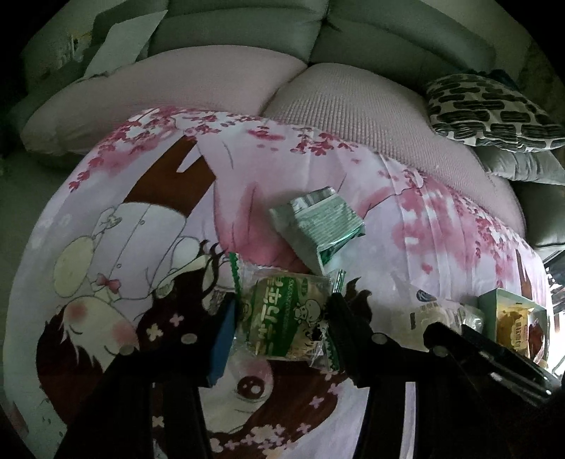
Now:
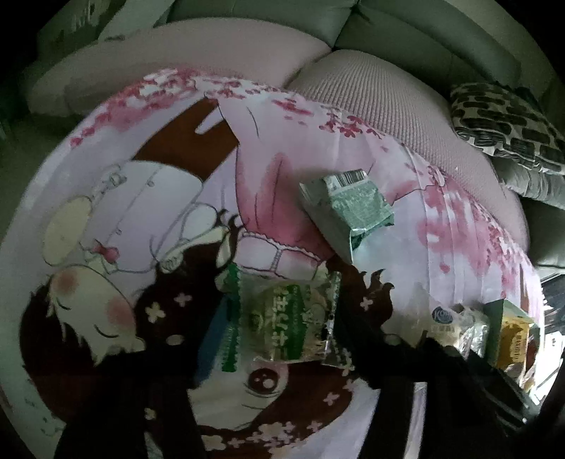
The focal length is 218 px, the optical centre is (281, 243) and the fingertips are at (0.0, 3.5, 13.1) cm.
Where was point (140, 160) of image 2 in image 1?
[131, 202]
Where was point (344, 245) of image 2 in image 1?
[314, 260]
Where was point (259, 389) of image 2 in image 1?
[247, 395]
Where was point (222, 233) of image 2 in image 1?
[205, 261]
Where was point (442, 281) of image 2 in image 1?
[425, 282]
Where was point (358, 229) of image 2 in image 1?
[325, 244]
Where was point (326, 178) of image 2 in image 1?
[292, 201]
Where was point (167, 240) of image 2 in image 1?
[159, 270]
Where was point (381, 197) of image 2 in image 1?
[350, 210]
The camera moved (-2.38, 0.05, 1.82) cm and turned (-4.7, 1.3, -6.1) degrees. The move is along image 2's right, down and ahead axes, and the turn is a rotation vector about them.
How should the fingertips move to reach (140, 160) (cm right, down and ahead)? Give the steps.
In image 1: (131, 202)
Lens distortion: too large to triangulate
Estimated depth ≈ 14.8 cm
Right of the camera ≈ -12.2 cm
Down from the camera ≈ -7.1 cm
From the fingertips = (right, down, depth) - fingertips = (-12.2, -7.1, 14.8) - (0.0, 3.5, 13.1) = (-12.2, -10.6, 1.7) cm
Would the fingertips close on that exact spot? no
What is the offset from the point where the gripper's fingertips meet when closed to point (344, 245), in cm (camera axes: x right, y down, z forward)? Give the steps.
In image 1: (314, 260)
Lens distortion: small
Corrected for the turn = (314, 260) rotated by (4.7, -1.3, 6.1) degrees = (308, 245)
Shift in x = 308 - 344 = -36 px
Pixels from centre = 308 - 281 = 27 px
Depth = (focal length × move right - pixels from centre × move ahead) / shift = (218 × (-2.38) - 27 × 1.82) / (-36) = (-518.84 - 49.14) / (-36) = -567.98 / (-36) = 15.8 cm
Right of the camera = (x - centre x) × depth / focal length = (344 - 281) × 15.8 / 218 = 4.6 cm
Down from the camera = (y - centre y) × depth / focal length = (245 - 243) × 15.8 / 218 = 0.1 cm
From the fingertips = (right, down, depth) - fingertips = (4.6, 0.1, 15.8) - (0.0, 3.5, 13.1) = (4.6, -3.4, 2.7) cm
Would the fingertips close on that exact spot? no
